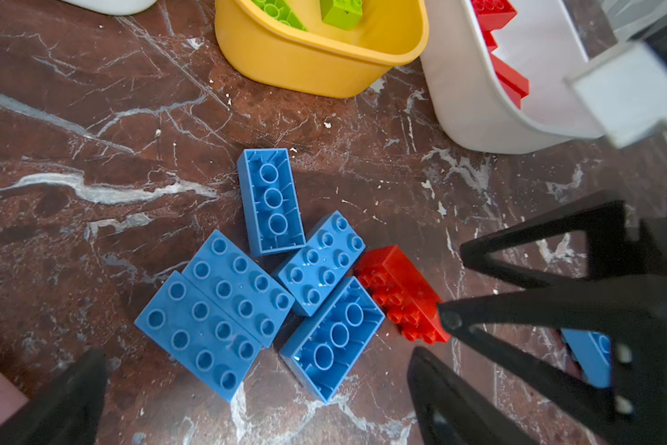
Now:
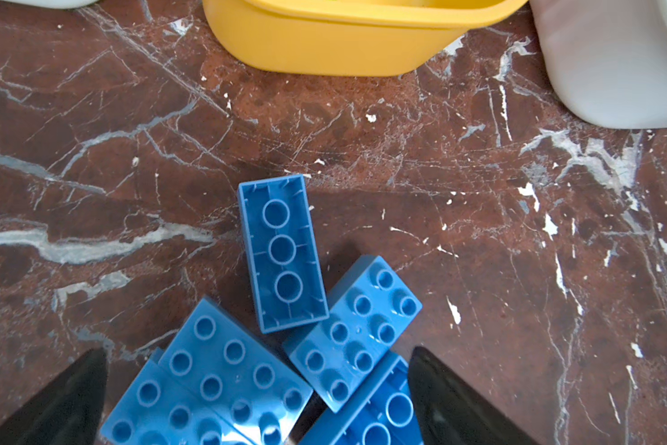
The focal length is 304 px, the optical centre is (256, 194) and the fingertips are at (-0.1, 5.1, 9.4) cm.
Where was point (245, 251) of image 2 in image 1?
[242, 203]
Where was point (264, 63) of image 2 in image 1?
[258, 74]
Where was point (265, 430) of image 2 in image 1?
[262, 323]
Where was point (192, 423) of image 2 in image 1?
[210, 315]
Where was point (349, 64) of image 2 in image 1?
[315, 83]
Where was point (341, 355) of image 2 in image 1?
[315, 272]
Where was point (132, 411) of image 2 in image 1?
[164, 303]
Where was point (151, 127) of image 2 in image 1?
[171, 109]
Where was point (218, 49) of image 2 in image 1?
[222, 63]
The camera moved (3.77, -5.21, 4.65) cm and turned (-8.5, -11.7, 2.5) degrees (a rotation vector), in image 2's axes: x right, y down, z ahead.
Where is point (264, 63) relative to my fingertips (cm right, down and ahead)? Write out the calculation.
In image 1: (258, 74)
Lens distortion: small
With the camera's turn undone = (258, 74) rotated by (8.5, 11.7, -2.5) degrees = (317, 13)
Parallax in x = 317 − 264 = 53 px
Pixels from centre = 317 − 256 = 61 px
Depth = (focal length × move right − pixels from centre × move ahead) / parallax = (304 × 3.77 − 61 × 4.65) / 53 = (1146.08 − 283.65) / 53 = 862.43 / 53 = 16.3 cm
Right of the camera ≈ 0.4 cm
Down from the camera ≈ -6.6 cm
From the fingertips = (right, down, depth) − fingertips = (0.4, -6.6, 16.3) − (-0.1, 5.1, 9.4) = (0.5, -11.7, 6.9) cm
Between the fingers? no
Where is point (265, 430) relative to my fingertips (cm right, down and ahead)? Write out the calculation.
In image 1: (262, 323)
Lens distortion: small
With the camera's turn undone = (262, 323) rotated by (8.5, 11.7, -2.5) degrees = (328, 273)
Parallax in y = 273 − 430 = -157 px
Pixels from centre = 273 − 194 = 79 px
Depth = (focal length × move down − pixels from centre × move ahead) / parallax = (304 × (-5.21) − 79 × 4.65) / (-157) = (-1583.84 − 367.35) / (-157) = -1951.19 / (-157) = 12.4 cm
Right of the camera ≈ 0.4 cm
Down from the camera ≈ 9.0 cm
From the fingertips = (right, down, depth) − fingertips = (0.4, 9.0, 12.4) − (-0.1, 5.1, 9.4) = (0.5, 3.9, 3.0) cm
Between the fingers? no
